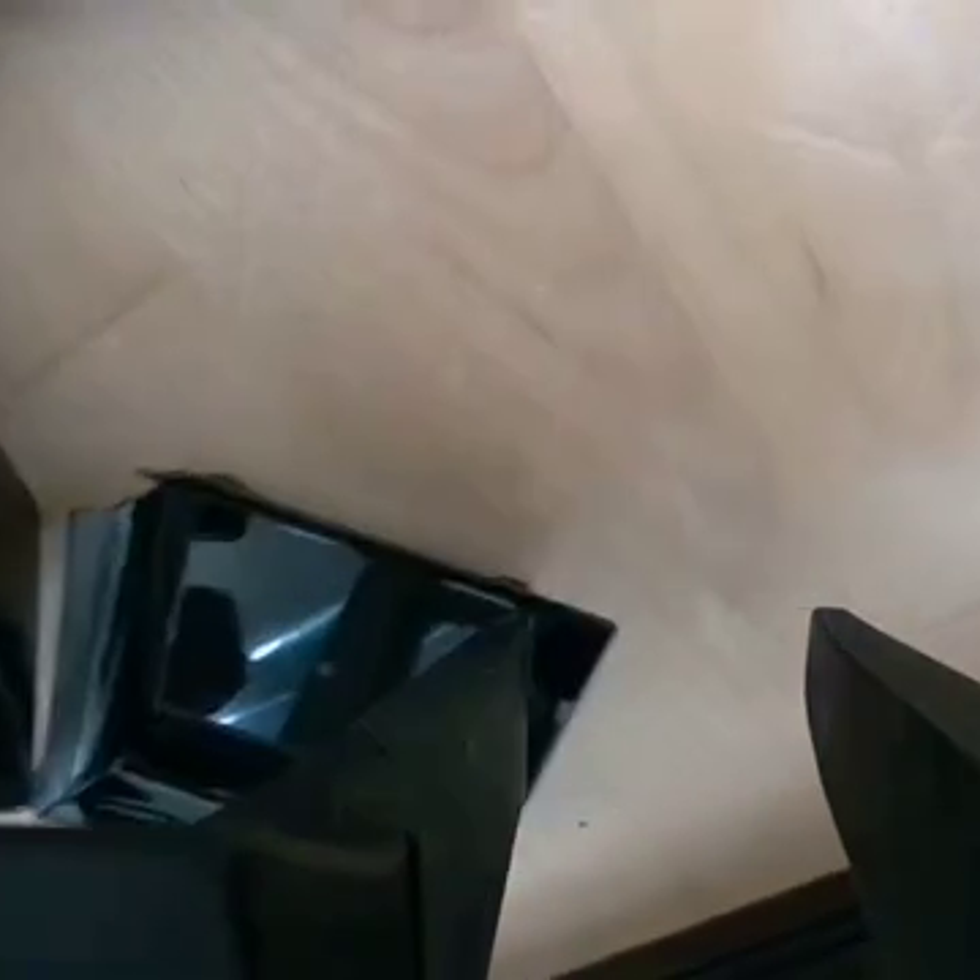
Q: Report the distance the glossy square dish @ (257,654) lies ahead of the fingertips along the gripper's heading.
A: 9 mm.
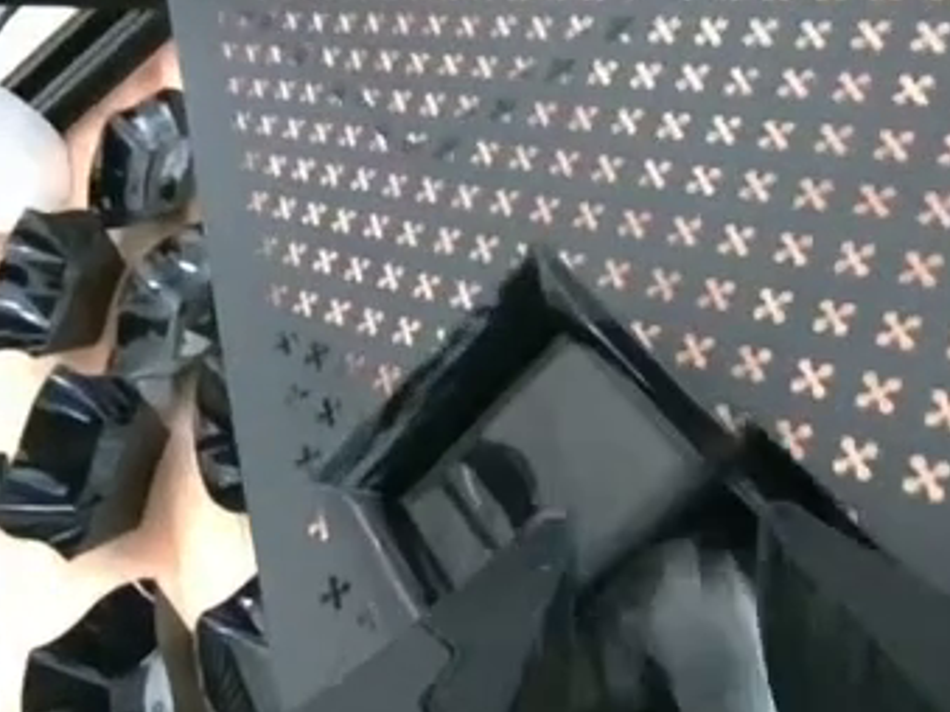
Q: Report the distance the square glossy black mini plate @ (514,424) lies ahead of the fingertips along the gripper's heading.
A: 62 mm.
